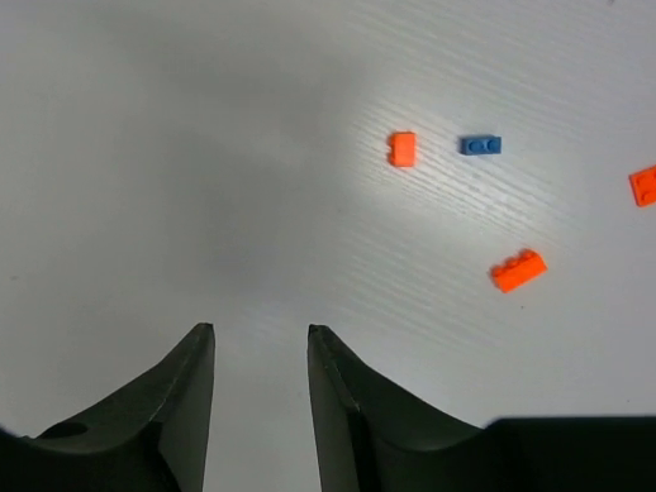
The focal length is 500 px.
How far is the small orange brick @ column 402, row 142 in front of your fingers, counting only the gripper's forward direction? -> 117 millimeters
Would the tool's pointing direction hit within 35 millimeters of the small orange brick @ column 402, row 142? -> no
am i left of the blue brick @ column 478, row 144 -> yes
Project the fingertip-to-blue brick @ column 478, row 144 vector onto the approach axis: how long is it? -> 113 millimeters
